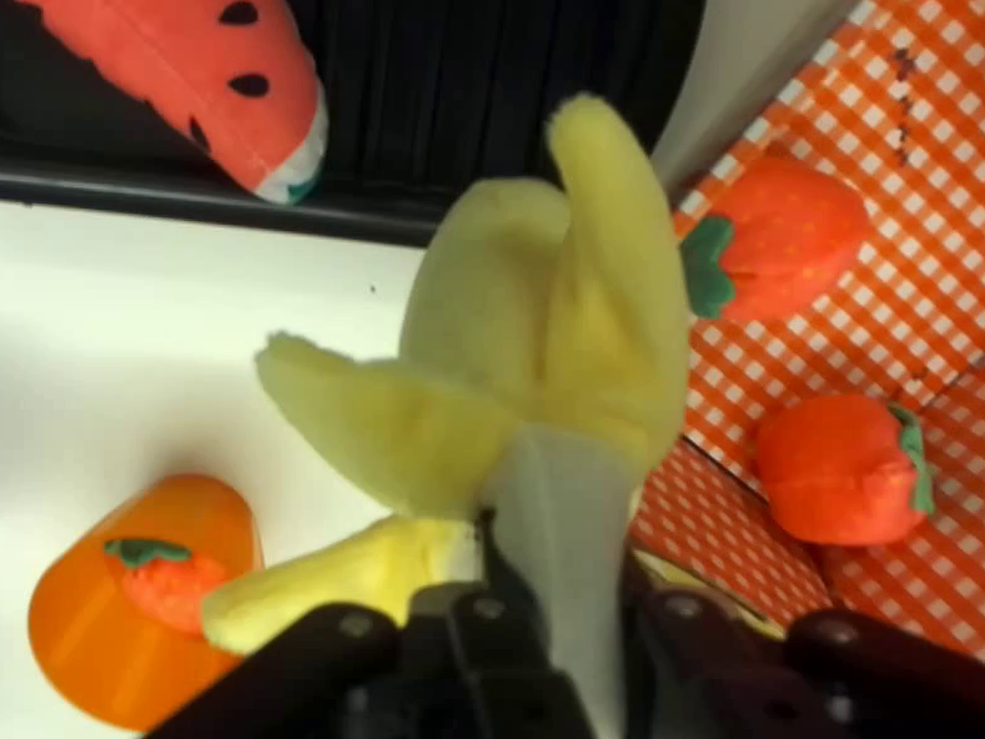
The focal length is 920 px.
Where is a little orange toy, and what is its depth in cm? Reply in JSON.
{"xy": [843, 469], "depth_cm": 28.9}
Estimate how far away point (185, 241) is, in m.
0.328
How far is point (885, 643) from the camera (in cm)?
11.7
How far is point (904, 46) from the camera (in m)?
0.293
